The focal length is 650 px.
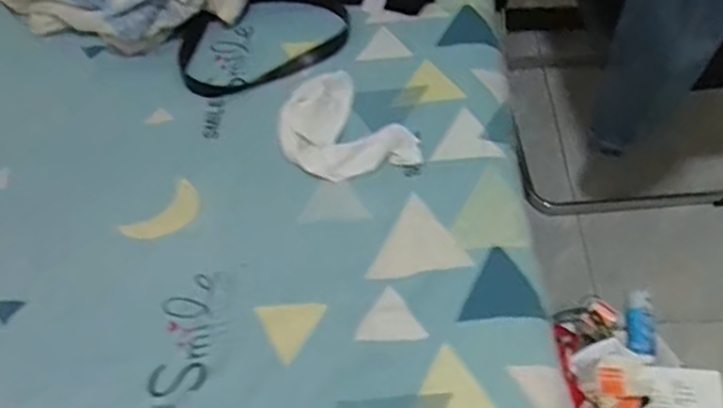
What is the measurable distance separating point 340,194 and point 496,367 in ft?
1.157

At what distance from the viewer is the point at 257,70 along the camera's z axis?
125.4cm

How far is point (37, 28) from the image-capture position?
51.48 inches

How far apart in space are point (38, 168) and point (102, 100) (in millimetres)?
170

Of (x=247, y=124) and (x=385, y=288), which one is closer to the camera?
(x=385, y=288)

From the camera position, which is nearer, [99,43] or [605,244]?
[99,43]

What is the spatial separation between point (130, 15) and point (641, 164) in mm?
1225

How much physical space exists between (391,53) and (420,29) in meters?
0.084

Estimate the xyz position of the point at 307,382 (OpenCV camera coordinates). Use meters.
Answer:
(-0.071, 0.235, 0.858)

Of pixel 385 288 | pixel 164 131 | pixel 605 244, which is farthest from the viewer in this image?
pixel 605 244

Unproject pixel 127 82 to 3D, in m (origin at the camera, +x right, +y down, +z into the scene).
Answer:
(-0.443, -0.230, 1.230)

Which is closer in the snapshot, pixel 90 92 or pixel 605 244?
pixel 90 92

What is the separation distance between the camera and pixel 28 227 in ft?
3.803

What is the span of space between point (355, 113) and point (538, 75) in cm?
89.6

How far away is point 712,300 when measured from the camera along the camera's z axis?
1458 mm

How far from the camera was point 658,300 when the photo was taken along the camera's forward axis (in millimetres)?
1488

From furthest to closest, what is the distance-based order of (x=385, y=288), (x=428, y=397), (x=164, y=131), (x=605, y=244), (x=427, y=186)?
1. (x=605, y=244)
2. (x=164, y=131)
3. (x=427, y=186)
4. (x=385, y=288)
5. (x=428, y=397)

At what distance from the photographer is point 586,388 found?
3.399 feet

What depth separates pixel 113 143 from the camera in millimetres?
1172

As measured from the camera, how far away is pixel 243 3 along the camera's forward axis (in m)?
1.248

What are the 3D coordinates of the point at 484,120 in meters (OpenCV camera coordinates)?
(0.205, -0.139, 1.089)

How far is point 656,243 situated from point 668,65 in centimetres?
63.6

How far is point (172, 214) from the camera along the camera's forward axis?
3.434 feet
